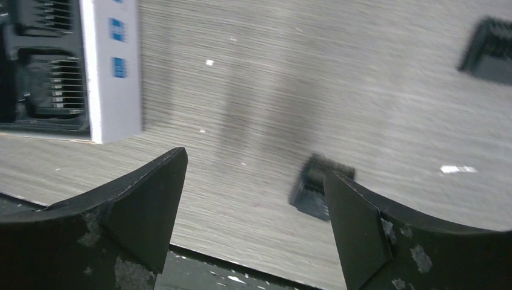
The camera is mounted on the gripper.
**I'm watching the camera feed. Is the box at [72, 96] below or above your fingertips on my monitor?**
above

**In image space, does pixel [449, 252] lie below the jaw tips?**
yes

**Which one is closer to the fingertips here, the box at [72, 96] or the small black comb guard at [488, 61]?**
box

